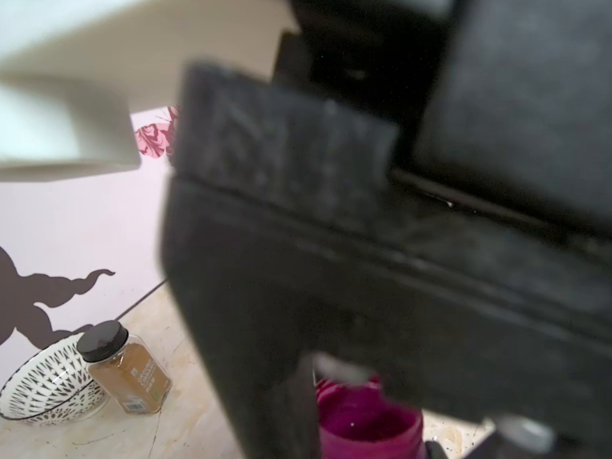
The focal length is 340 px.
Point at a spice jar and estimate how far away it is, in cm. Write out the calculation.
Location: (126, 371)
Edge pixels: (89, 329), (161, 405)
Span in the image = √((161 − 89)² + (405 − 329)²) = 105 px
Real span ≈ 11.0 cm
Depth = focal length × real span ÷ span in the image = 340 × 11.0 ÷ 105 = 35.6 cm
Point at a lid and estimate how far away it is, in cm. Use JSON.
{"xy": [102, 340], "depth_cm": 34.0}
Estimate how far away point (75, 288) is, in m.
0.51
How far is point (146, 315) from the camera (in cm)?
53.0
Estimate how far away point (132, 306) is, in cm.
58.6
